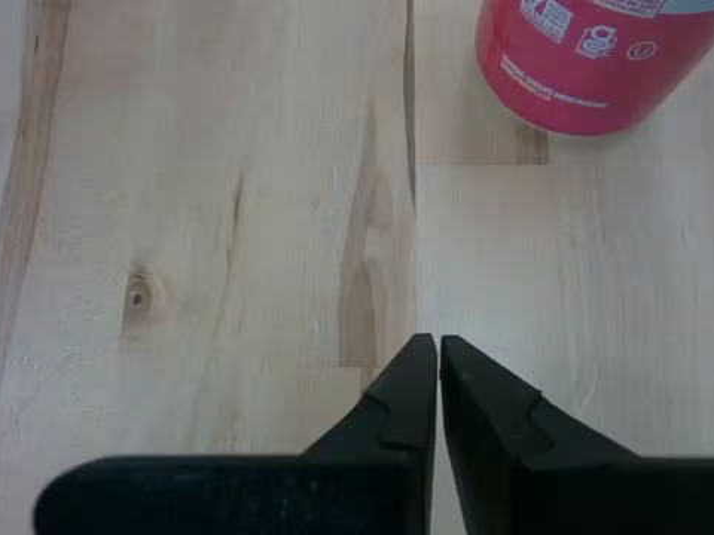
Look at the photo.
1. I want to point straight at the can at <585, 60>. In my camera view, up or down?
up
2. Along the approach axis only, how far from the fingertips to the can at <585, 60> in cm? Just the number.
3.4
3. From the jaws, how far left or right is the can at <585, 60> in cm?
3.7 to the right
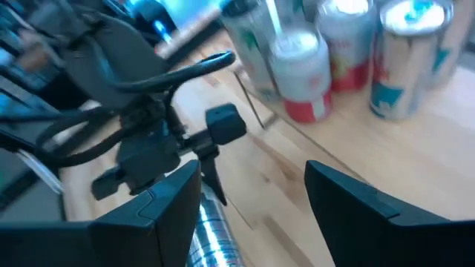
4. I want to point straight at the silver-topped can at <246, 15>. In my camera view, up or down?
up
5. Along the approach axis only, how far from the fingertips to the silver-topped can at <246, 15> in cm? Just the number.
19.6
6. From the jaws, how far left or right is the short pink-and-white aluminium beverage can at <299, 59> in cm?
5.4 to the right
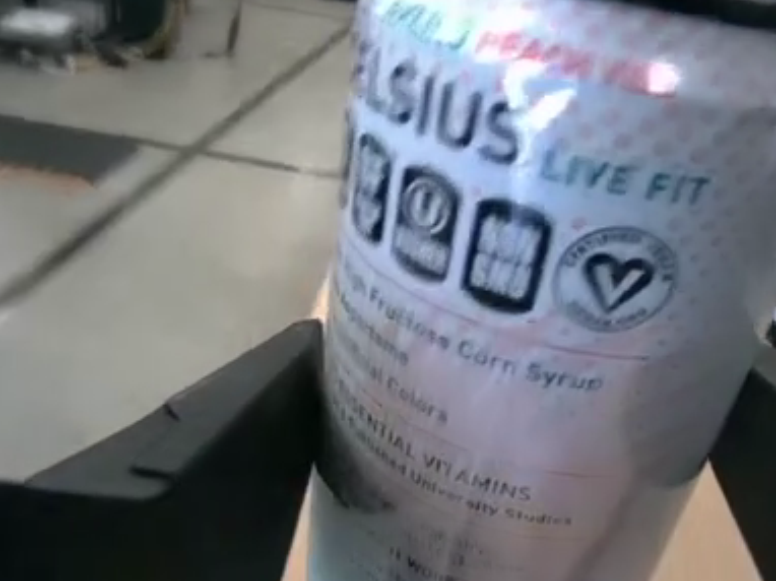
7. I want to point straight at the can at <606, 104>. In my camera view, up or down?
up
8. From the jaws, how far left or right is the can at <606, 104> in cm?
0.4 to the right
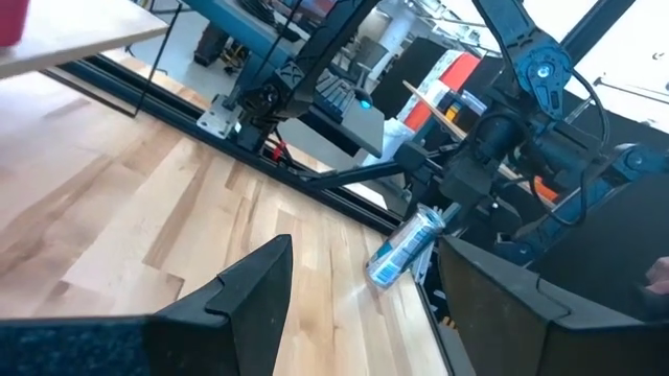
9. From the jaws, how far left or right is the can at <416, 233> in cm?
10.2 to the right
